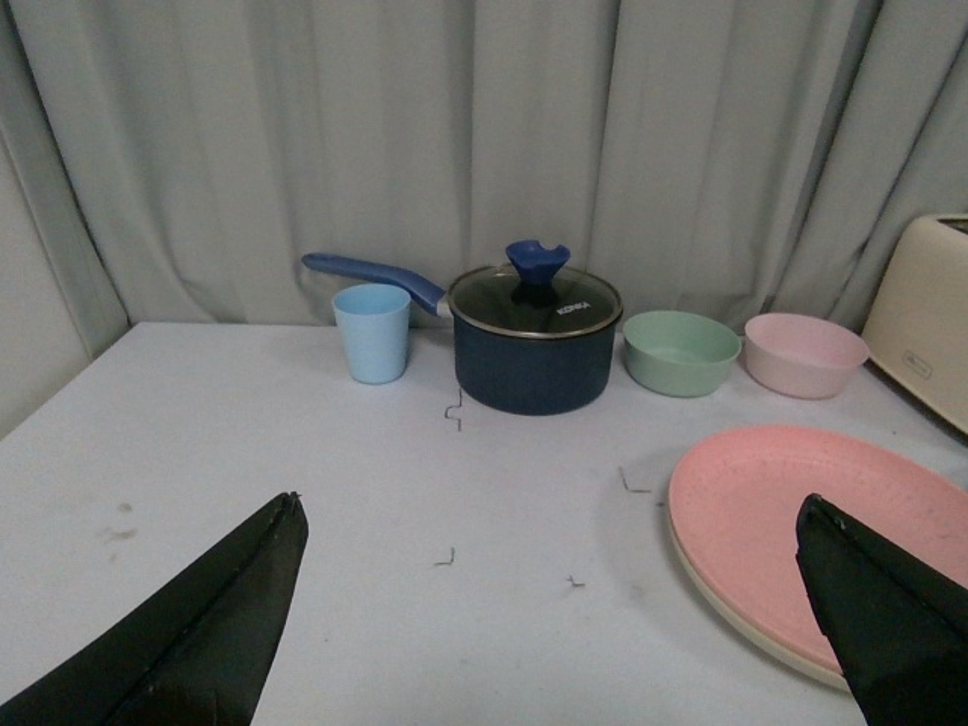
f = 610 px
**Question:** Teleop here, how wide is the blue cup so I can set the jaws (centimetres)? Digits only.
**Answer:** 6.4

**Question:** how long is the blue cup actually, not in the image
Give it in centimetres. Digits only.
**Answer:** 10.3

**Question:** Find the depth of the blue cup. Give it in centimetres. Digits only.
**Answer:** 57.5

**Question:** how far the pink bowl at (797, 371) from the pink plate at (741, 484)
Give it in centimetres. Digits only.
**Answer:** 18.3

